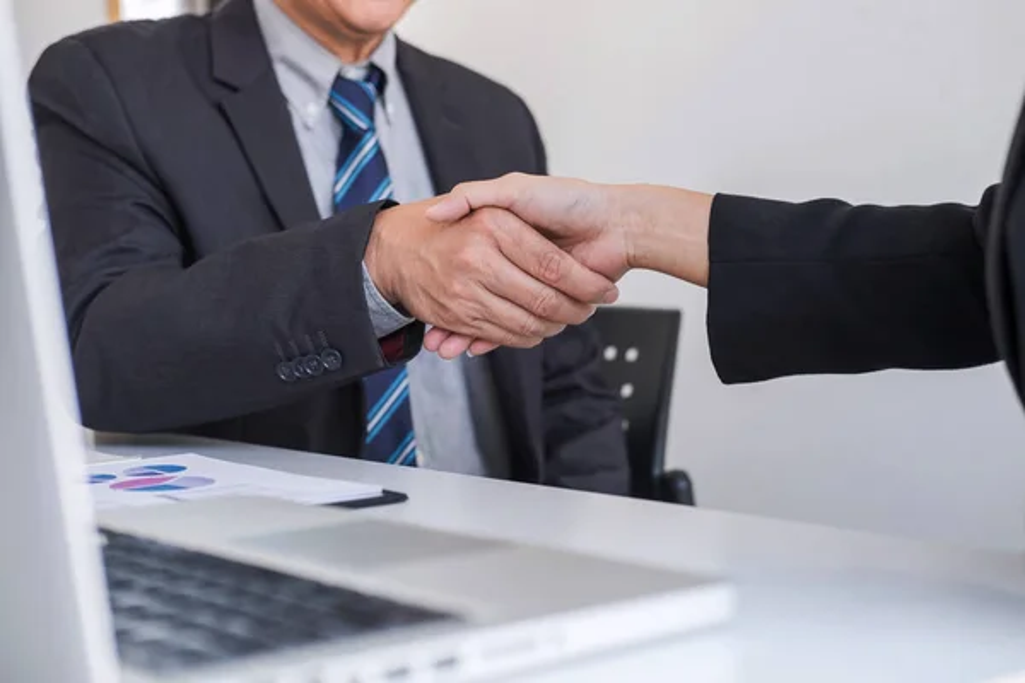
When the document with chart and the point at x=894, y=181 are compared by camera distance, the farther is the point at x=894, y=181.
The camera sees the black suit sleeve near x=169, y=299 at a depth of 160 cm.
Between the tie knot and the point at x=793, y=297, the more distant from the lens is the tie knot.
Between the point at x=901, y=315 and the blue striped tie, the one that comes first in depth is the point at x=901, y=315.
The distance from the document with chart near x=210, y=484 to the blue striped tie near x=359, y=192 is 51 cm.
The distance from the camera to the point at x=448, y=287 comes out to 159 cm.
